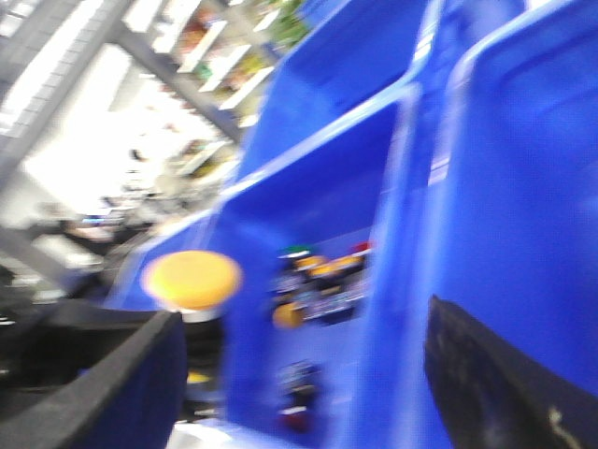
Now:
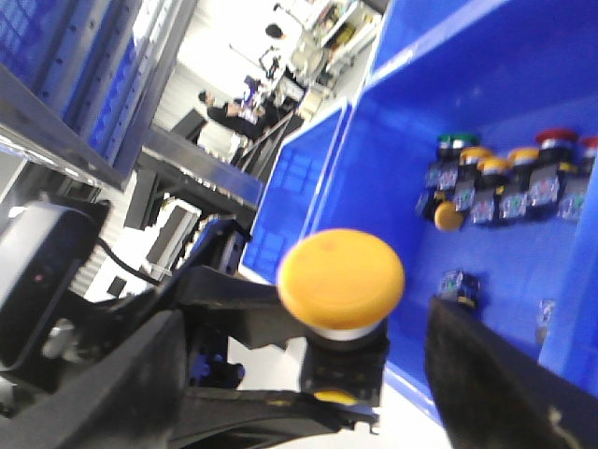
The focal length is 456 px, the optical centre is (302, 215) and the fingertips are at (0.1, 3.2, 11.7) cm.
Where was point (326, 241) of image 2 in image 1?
[184, 256]
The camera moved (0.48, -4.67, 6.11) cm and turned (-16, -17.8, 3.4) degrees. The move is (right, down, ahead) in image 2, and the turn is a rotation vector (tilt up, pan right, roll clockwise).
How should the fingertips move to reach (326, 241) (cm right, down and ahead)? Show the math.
In image 1: (184, 256)
Lens distortion: small
With the camera's turn undone = (184, 256) rotated by (16, 17.8, -3.4) degrees = (327, 130)
Parallax in y = 130 - 241 = -111 px
Pixels from centre = 130 - 215 = -85 px
Depth = (focal length * move down - pixels from centre * move ahead) / parallax = (456 * (-4.67) - (-85) * 6.11) / (-111) = (-2129.52 - (-519.35)) / (-111) = -1610.17 / (-111) = 14.5 cm
Right of the camera = (x - centre x) * depth / focal length = (326 - 302) * 14.5 / 456 = 0.8 cm
Down from the camera = (y - centre y) * depth / focal length = (241 - 215) * 14.5 / 456 = 0.8 cm
From the fingertips = (right, down, depth) - fingertips = (0.8, 0.8, 14.5) - (0.1, 3.2, 11.7) = (0.7, -2.4, 2.8) cm
If I closed now, would that point be between the fingertips? no
